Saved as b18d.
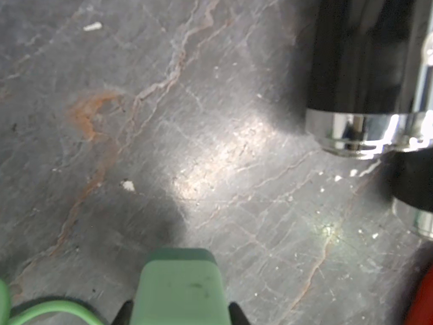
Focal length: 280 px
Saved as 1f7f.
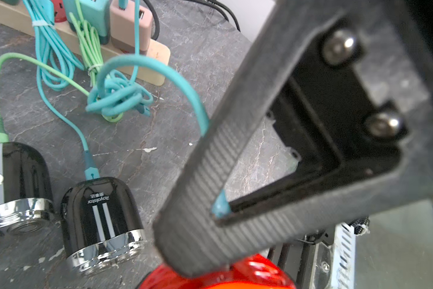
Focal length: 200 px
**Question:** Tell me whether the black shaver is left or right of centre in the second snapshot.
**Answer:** left

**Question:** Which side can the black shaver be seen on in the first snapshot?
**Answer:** right

